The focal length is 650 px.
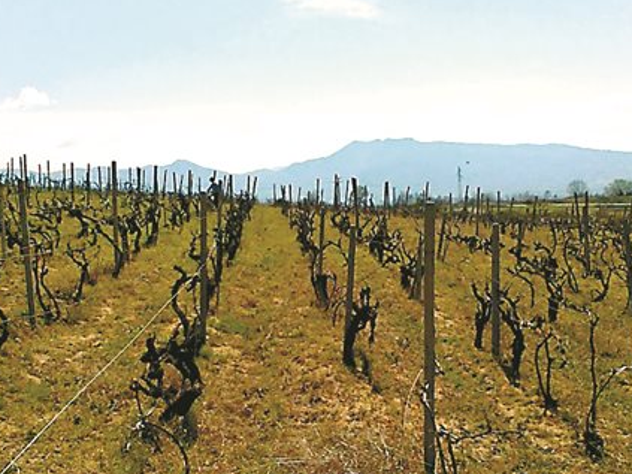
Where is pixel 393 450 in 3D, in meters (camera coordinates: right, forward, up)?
(0.72, 5.91, -1.98)

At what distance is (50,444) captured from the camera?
5826mm

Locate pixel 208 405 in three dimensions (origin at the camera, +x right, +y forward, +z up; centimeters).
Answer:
(-116, 697, -183)

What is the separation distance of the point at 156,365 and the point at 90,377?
1.44 m

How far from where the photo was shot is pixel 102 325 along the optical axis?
952 centimetres

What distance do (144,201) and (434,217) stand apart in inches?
862

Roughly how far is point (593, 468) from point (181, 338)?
5.62 meters

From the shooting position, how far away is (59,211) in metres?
18.3

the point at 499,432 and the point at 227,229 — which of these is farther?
the point at 227,229

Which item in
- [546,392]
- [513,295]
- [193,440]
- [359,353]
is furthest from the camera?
[513,295]

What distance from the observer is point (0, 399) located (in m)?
6.66

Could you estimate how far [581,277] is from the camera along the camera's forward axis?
16.3 meters

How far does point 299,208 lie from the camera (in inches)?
1123

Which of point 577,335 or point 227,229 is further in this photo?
point 227,229

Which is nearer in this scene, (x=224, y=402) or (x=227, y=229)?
(x=224, y=402)

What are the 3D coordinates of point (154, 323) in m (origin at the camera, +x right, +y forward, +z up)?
(-2.43, 9.78, -1.31)

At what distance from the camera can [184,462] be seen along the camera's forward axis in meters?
5.63

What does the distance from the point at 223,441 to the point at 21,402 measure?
2255mm

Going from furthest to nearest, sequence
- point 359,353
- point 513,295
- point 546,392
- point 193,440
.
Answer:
point 513,295 → point 359,353 → point 546,392 → point 193,440

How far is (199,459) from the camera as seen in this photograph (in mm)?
5742

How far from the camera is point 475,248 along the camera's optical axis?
68.4 ft

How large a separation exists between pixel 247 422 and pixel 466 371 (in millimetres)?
3338

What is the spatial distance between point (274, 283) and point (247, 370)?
16.8 feet
